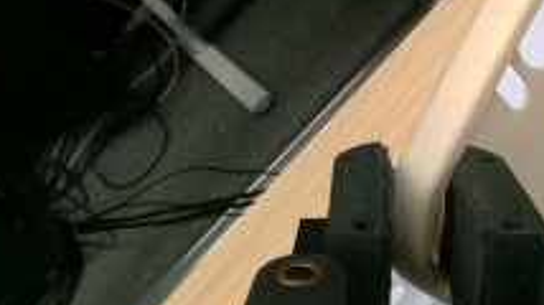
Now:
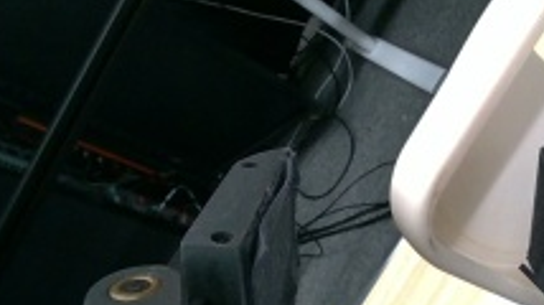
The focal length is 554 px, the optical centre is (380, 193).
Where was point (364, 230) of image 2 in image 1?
[162, 228]
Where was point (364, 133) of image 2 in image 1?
[179, 133]
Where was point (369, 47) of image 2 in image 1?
[200, 50]
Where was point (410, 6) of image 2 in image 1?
[247, 21]
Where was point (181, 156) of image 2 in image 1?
out of view
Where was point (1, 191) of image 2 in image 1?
out of view
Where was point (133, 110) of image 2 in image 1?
out of view
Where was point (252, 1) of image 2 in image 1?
out of view
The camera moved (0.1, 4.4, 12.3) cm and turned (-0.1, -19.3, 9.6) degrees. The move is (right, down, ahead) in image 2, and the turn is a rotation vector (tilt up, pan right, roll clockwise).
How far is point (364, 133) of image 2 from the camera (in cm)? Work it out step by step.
In image 1: (179, 133)
Lens distortion: small
With the camera's turn undone = (179, 133) rotated by (0.1, 19.3, -9.6) degrees = (366, 153)
Parallax in y = 153 - 133 = 20 px
Pixels from centre = 153 - 193 = -40 px
Depth = (focal length * move down - pixels from centre * move ahead) / parallax = (554 * 4.4 - (-40) * 12.3) / 20 = (2437.6 - (-492)) / 20 = 2929.6 / 20 = 146.5 cm
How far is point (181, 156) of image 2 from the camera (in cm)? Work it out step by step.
In image 1: out of view, so can't triangulate
Depth ~ 161.2 cm
